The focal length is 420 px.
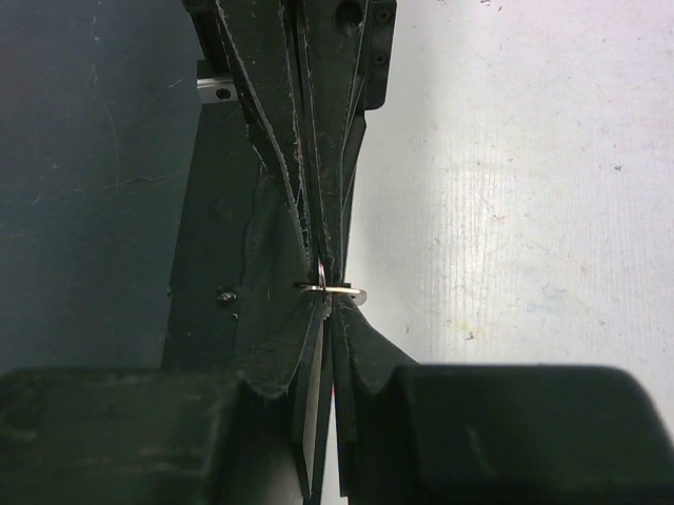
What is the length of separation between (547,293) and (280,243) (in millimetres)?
226

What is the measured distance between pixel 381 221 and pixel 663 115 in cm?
25.7

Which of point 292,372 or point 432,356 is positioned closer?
point 292,372

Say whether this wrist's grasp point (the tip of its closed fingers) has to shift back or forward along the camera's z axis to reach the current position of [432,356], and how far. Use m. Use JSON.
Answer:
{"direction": "forward", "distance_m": 0.184}

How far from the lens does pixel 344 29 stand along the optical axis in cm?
11.7

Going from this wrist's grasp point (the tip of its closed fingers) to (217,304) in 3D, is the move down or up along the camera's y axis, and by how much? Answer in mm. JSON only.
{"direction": "down", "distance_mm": 28}

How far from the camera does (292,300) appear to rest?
1.172 ft

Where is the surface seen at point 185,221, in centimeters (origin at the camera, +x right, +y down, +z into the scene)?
(-13.8, -2.8, 38.5)

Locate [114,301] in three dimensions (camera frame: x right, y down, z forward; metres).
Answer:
(-0.202, 0.046, 0.378)

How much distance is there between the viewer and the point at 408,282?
348mm

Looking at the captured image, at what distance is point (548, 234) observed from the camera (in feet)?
1.121

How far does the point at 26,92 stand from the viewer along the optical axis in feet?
1.448

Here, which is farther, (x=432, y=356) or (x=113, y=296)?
(x=113, y=296)

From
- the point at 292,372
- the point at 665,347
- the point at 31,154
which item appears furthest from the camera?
the point at 31,154

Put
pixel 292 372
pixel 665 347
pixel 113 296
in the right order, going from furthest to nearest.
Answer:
pixel 113 296, pixel 665 347, pixel 292 372

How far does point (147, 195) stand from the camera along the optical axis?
39.6 cm

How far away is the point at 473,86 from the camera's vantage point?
37.8cm

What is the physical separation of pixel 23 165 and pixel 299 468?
48.6 centimetres

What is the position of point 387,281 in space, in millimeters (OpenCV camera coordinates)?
(44, 26, 351)

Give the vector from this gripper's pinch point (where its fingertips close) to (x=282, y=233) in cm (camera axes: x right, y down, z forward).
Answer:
(-4.3, -3.5, 22.1)

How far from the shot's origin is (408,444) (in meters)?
0.034

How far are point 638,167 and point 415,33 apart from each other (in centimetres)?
23.2

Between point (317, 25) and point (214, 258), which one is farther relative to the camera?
point (214, 258)

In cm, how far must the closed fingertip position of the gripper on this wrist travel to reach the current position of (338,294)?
1.2

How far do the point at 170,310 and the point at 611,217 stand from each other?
1.261 ft

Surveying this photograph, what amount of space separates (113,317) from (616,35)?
1.715 ft

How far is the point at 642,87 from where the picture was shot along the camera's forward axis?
35.7 cm
